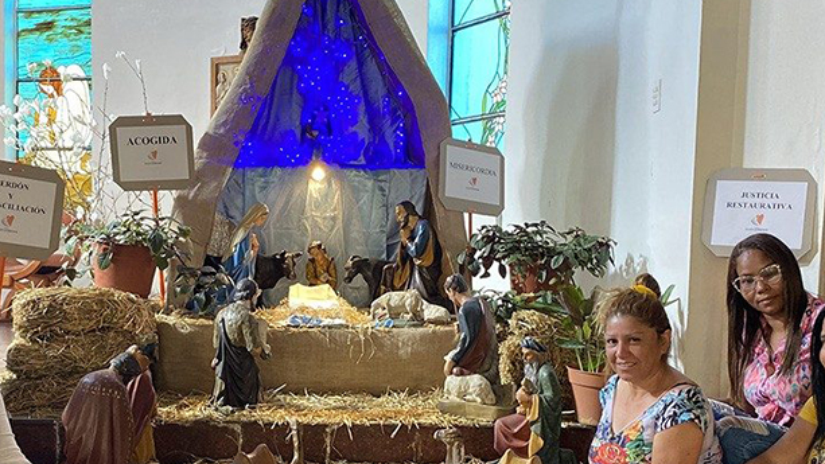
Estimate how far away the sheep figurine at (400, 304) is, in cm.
518.8
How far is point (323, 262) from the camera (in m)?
5.980
